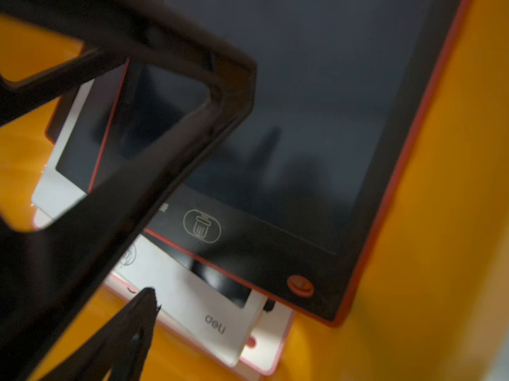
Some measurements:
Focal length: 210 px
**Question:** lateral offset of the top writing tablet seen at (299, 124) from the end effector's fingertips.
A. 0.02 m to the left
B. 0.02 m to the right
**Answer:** B

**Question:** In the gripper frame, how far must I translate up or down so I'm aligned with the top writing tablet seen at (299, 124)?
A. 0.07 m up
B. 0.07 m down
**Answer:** A

